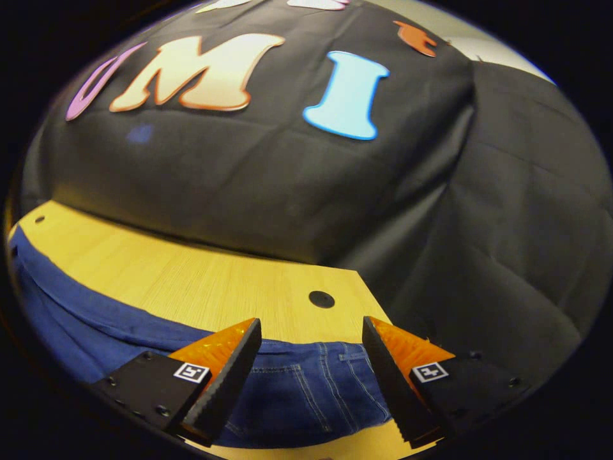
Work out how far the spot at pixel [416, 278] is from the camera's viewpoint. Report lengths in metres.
The depth is 0.712 m.
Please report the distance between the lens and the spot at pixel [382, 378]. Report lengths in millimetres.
78 mm.
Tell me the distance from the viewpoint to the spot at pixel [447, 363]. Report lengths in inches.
Maybe 2.2 in.
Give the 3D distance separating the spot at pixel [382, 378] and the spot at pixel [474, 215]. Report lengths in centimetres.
approx 70.3 cm
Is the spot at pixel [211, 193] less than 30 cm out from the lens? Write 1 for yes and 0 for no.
0
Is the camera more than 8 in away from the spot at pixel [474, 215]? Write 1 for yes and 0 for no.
1
